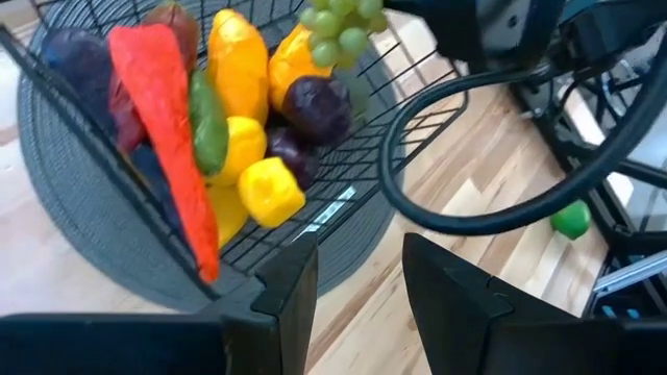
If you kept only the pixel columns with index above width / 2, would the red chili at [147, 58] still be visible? No.
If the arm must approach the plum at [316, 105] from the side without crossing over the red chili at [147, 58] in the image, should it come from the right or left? Right.
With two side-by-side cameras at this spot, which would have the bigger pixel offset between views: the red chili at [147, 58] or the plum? The red chili.
